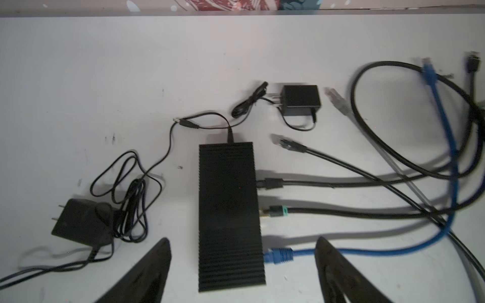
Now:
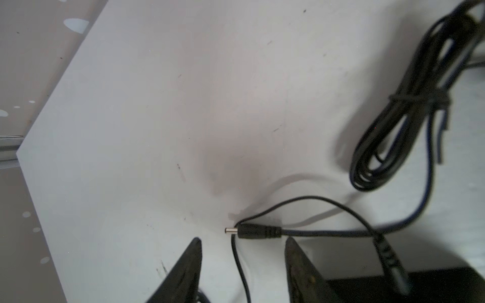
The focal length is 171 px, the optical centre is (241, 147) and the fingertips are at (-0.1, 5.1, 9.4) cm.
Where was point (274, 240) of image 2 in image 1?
[195, 129]
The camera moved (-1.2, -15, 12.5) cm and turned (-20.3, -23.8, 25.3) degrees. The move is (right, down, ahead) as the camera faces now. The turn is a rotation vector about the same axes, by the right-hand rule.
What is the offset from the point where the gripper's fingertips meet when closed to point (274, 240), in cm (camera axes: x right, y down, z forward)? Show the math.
Same point in image 1: (195, 129)
Lens distortion: small
Corrected for the turn = (195, 129) rotated by (20.3, 23.8, -25.3) degrees = (247, 73)
Shift in y = 73 - 240 = -167 px
Pixels from centre = 73 - 147 = -74 px
Depth = (focal length * move down - pixels from centre * move ahead) / shift = (171 * (-15) - (-74) * 12.5) / (-167) = (-2565 - (-925)) / (-167) = -1640 / (-167) = 9.8 cm
Right of the camera ≈ 1.9 cm
Down from the camera ≈ 5.0 cm
Offset = (right, down, depth) - fingertips = (1.9, 5.0, 9.8) - (-0.1, 5.1, 9.4) = (2.0, -0.1, 0.4) cm
Between the fingers? maybe
